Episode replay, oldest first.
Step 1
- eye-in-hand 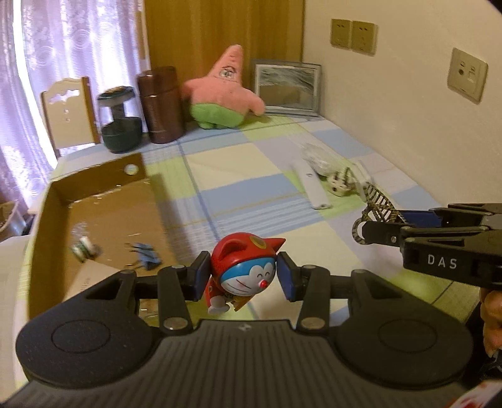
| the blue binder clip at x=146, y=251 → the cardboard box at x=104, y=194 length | 0.201 m |
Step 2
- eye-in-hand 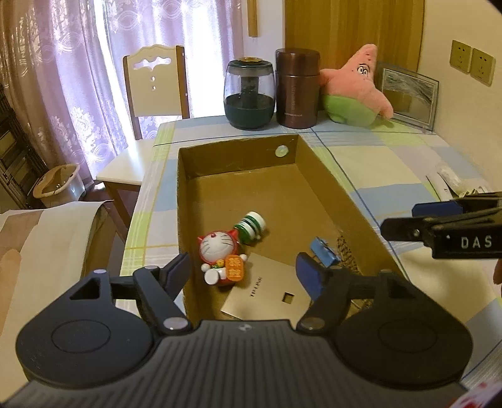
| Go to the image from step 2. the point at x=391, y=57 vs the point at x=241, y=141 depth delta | 0.136 m |
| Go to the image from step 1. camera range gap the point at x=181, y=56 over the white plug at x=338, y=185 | 0.138 m |
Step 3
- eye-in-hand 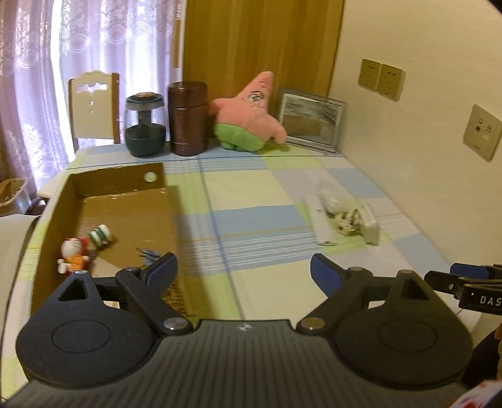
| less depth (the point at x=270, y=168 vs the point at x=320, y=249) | the point at x=320, y=249 |
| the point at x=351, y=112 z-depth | 0.655 m |
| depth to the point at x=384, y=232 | 0.439 m |
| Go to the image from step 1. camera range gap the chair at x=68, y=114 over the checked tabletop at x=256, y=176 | 0.464 m |
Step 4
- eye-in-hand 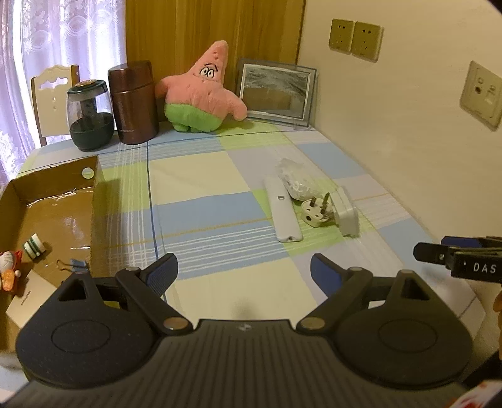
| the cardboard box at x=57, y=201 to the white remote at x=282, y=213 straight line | 0.416 m |
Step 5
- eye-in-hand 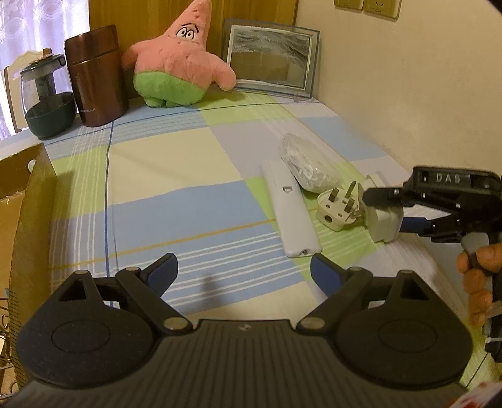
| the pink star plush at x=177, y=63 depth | 0.350 m |
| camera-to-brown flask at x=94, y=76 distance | 0.316 m |
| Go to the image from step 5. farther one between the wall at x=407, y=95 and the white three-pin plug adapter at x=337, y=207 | the wall |
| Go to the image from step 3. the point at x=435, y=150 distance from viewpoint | 0.389 m |
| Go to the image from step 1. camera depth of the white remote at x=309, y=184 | 0.425 m |
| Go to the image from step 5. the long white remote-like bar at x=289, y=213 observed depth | 0.243 m |
